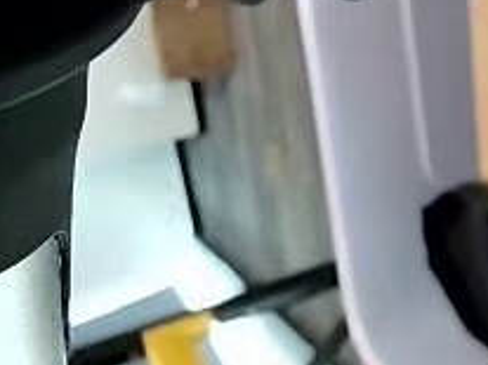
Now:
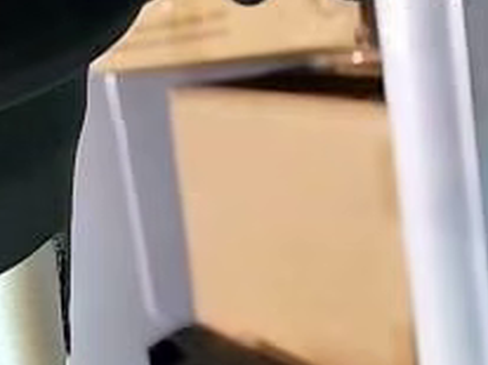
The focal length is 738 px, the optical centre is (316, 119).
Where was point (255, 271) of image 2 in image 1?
out of view
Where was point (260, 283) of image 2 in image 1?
out of view
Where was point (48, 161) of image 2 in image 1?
on the gripper
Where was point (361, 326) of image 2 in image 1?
out of view
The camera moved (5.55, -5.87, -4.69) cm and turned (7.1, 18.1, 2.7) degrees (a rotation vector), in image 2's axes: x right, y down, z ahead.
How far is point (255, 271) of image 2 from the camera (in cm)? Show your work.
Same point in image 1: out of view, so can't triangulate
Depth ≈ 53.8 cm
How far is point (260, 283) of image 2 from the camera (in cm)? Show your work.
Same point in image 1: out of view, so can't triangulate
Depth ≈ 53.6 cm
